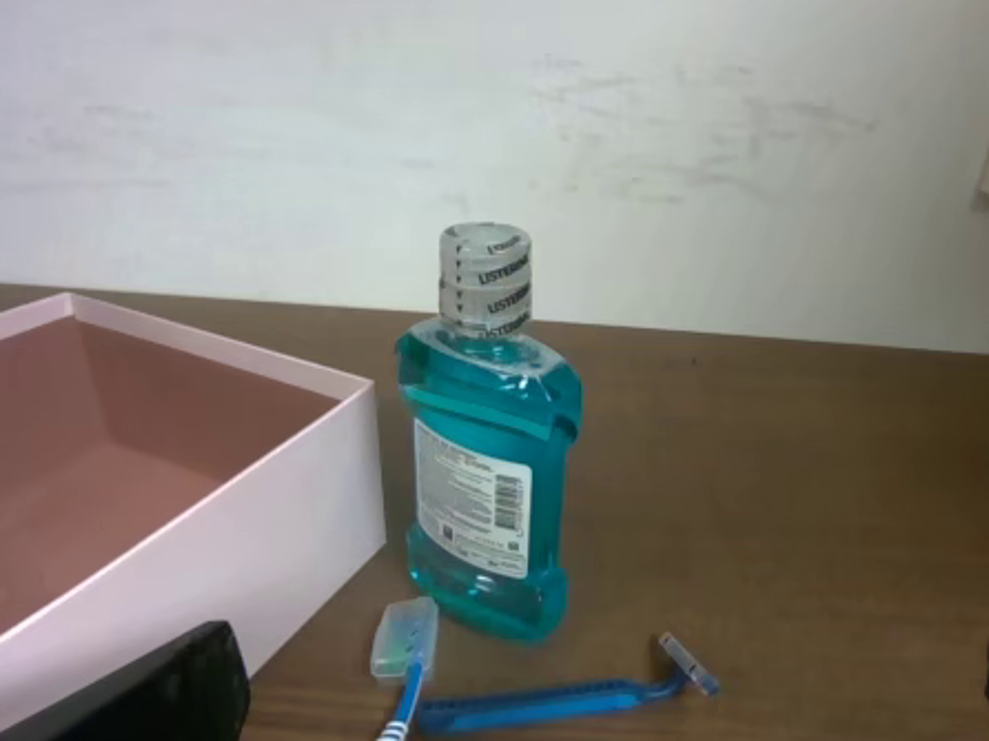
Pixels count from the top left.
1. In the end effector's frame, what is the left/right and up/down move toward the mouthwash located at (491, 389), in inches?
left: 1.4, down: 1.3
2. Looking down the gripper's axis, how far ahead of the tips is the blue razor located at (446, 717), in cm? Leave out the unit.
12.3
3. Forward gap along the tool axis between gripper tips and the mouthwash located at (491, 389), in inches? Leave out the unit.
6.3
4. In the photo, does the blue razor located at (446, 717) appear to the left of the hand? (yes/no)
yes
